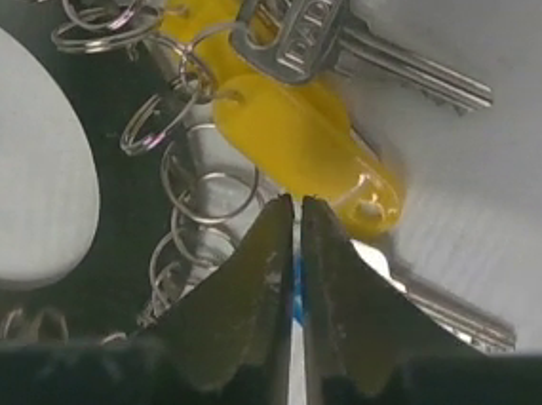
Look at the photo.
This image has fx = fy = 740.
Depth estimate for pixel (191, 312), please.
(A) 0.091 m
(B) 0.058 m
(A)
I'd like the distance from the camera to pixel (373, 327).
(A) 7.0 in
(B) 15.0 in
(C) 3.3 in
(C)
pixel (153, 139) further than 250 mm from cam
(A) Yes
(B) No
(B)
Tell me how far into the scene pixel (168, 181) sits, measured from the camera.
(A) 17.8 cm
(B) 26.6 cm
(A)
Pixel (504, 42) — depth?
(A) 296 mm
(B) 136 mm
(B)
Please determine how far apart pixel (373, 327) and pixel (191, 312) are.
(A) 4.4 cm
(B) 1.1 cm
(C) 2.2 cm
(C)
